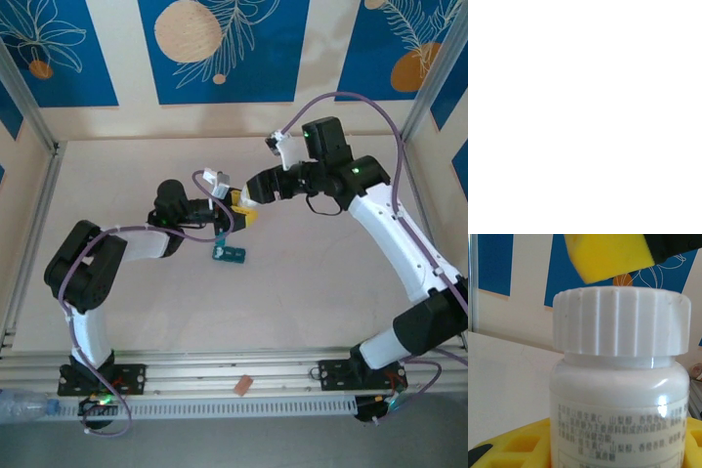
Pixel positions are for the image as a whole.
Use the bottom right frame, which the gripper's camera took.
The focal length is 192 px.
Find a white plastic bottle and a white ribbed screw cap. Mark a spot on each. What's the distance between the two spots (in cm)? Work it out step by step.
White plastic bottle: at (618, 400), depth ≈ 4.8 cm
White ribbed screw cap: at (621, 321), depth ≈ 4.4 cm
Difference in the image plane ≈ 1.9 cm
Depth difference = 4.8 - 4.4 = 0.4 cm
Straight-line distance = sqrt(difference in the image plane^2 + depth difference^2) = sqrt(1.9^2 + 0.4^2) = 1.9 cm
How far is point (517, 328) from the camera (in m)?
0.646
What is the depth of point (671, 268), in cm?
57.1
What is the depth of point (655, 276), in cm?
58.1
